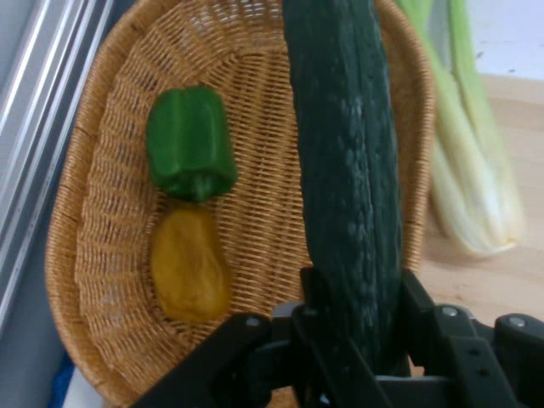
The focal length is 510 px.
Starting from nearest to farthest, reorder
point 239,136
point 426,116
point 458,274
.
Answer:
point 426,116 < point 458,274 < point 239,136

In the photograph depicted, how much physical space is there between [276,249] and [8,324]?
320 millimetres

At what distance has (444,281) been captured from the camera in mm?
405

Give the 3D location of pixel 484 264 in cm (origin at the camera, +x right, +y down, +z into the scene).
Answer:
(16.5, 4.8, 40.4)

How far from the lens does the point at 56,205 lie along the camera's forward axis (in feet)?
1.287

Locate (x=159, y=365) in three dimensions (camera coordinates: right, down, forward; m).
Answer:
(-0.088, 0.126, 0.401)

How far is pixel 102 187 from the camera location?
0.426 meters

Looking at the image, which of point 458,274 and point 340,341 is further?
point 458,274

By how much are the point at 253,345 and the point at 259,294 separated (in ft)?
0.968

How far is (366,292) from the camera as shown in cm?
15.0

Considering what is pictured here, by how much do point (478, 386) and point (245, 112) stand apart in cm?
38.5

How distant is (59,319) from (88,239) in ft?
0.227

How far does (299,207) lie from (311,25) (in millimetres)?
283

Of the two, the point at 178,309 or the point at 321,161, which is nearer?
the point at 321,161

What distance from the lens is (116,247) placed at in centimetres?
43.1

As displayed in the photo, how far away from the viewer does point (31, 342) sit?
1.799 ft

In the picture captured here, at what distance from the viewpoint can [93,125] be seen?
42.1 cm

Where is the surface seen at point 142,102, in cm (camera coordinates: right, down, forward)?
(-11.5, -8.9, 45.6)

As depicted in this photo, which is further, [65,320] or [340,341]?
[65,320]

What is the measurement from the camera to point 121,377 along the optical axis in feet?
1.234

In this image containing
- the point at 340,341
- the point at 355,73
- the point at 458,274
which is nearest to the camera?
the point at 340,341

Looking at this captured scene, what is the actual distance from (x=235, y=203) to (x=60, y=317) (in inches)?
6.29

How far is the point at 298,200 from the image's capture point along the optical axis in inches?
16.95
